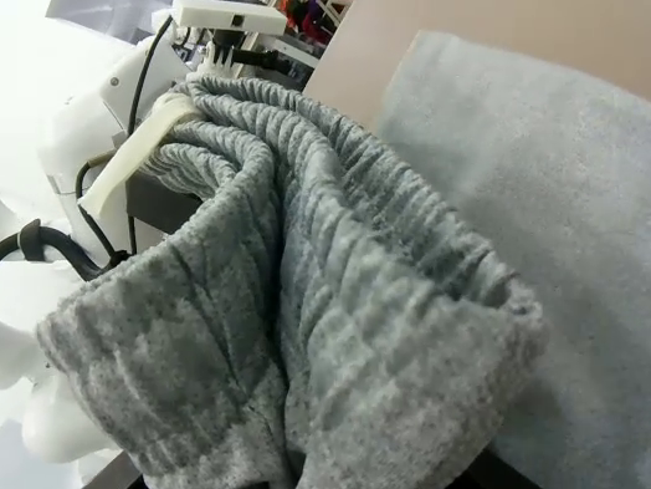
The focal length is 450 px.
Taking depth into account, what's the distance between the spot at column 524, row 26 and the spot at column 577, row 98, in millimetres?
Estimated: 80 millimetres.

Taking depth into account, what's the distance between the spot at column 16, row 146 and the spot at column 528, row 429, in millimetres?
Estimated: 4475 millimetres.

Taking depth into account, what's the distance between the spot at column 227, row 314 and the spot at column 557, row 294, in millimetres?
Estimated: 141 millimetres.

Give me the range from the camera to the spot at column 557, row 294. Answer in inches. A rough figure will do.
Roughly 7 inches from the viewpoint.

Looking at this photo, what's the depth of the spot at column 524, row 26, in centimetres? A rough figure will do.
Maybe 24 centimetres.

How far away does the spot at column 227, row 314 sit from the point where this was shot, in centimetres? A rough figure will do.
9 centimetres from the camera.

